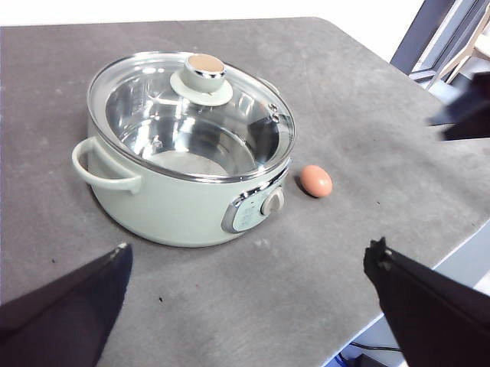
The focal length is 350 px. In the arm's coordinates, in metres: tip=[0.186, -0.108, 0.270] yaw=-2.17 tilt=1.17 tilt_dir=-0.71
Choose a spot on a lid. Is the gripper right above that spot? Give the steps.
Lid: pixel (191, 101)
Going straight down, the gripper lands: below the image
Error right in the image ~ -0.040 m
Error up in the image ~ 0.251 m
Image right, in the arm's axes = (cos(yaw), sin(yaw)) = (cos(-2.17), sin(-2.17)) = (-0.564, -0.826)
Image up, in the arm's axes = (-sin(yaw), cos(yaw)) = (0.826, -0.564)
Move = error right * image right + error up * image up = -0.040 * (-0.564, -0.826) + 0.251 * (0.826, -0.564) = (0.230, -0.109) m
Goal = tip + move = (0.186, -0.108) + (0.230, -0.109) = (0.416, -0.217) m
Length of the move = sqrt(0.230**2 + (-0.109)**2) = 0.255 m
Lined up (within 0.02 m)? 0.255 >= 0.02, so no
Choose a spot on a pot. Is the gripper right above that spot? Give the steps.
Pot: pixel (187, 145)
Going straight down, the gripper lands: below the image
Error right in the image ~ -0.041 m
Error up in the image ~ 0.350 m
Image right, in the arm's axes = (cos(yaw), sin(yaw)) = (cos(-2.17), sin(-2.17)) = (-0.564, -0.826)
Image up, in the arm's axes = (-sin(yaw), cos(yaw)) = (0.826, -0.564)
Move = error right * image right + error up * image up = -0.041 * (-0.564, -0.826) + 0.350 * (0.826, -0.564) = (0.312, -0.164) m
Goal = tip + move = (0.186, -0.108) + (0.312, -0.164) = (0.498, -0.272) m
Length of the move = sqrt(0.312**2 + (-0.164)**2) = 0.352 m
Lined up (within 0.02 m)? 0.352 >= 0.02, so no
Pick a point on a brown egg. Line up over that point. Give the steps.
Brown egg: pixel (315, 180)
Going straight down, the gripper lands: below the image
Error right in the image ~ 0.164 m
Error up in the image ~ 0.320 m
Image right, in the arm's axes = (cos(yaw), sin(yaw)) = (cos(-2.17), sin(-2.17)) = (-0.564, -0.826)
Image up, in the arm's axes = (-sin(yaw), cos(yaw)) = (0.826, -0.564)
Move = error right * image right + error up * image up = 0.164 * (-0.564, -0.826) + 0.320 * (0.826, -0.564) = (0.172, -0.316) m
Goal = tip + move = (0.186, -0.108) + (0.172, -0.316) = (0.358, -0.424) m
Length of the move = sqrt(0.172**2 + (-0.316)**2) = 0.360 m
Lined up already (within 0.02 m)? 0.360 >= 0.02, so no
